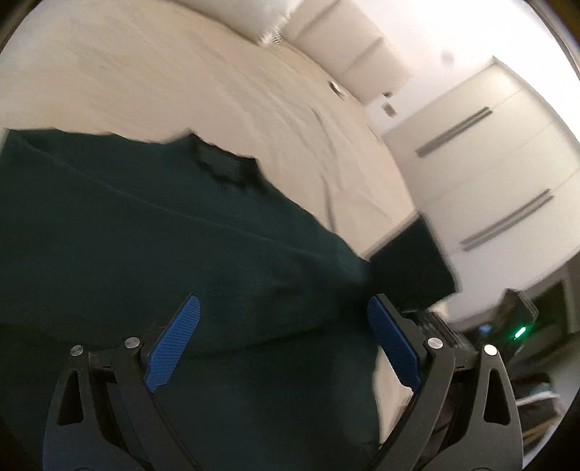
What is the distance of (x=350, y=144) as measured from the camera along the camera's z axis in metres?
0.915

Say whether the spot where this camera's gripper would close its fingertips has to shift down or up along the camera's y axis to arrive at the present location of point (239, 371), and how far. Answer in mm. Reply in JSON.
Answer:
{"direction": "down", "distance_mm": 116}

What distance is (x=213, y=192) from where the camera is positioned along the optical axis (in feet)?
0.932

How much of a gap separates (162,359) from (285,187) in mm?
400

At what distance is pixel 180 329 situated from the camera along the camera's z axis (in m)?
0.091

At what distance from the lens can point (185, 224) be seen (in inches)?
9.15

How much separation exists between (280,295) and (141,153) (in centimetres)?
25.9

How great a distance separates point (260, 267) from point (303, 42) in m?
1.747

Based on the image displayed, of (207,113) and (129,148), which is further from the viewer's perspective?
(207,113)

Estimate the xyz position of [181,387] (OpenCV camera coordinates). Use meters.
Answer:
(-0.099, 0.147, 0.163)

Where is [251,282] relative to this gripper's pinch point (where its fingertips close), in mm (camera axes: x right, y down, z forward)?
(-40, 22, 138)

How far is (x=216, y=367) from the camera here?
0.649 ft

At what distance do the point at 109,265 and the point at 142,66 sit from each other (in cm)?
41.8

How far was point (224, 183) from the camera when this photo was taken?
0.305m

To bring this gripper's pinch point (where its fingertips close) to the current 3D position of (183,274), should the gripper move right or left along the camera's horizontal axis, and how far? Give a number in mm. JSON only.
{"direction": "left", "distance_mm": 102}

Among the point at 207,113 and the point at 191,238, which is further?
the point at 207,113

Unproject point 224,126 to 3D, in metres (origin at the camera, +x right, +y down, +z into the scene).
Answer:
(-0.115, -0.212, 0.393)

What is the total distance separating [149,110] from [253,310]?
345 mm

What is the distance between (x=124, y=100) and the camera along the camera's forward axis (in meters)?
0.243

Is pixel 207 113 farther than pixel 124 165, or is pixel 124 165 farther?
pixel 207 113

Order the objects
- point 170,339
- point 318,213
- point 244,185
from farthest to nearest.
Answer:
point 318,213 → point 244,185 → point 170,339

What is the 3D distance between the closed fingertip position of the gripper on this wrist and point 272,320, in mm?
154

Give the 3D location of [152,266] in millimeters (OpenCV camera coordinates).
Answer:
(-127, 30, 190)

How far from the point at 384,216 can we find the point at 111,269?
797 mm

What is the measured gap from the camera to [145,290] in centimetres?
17.7

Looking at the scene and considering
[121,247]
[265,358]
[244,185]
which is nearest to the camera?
[121,247]

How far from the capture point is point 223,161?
325 millimetres
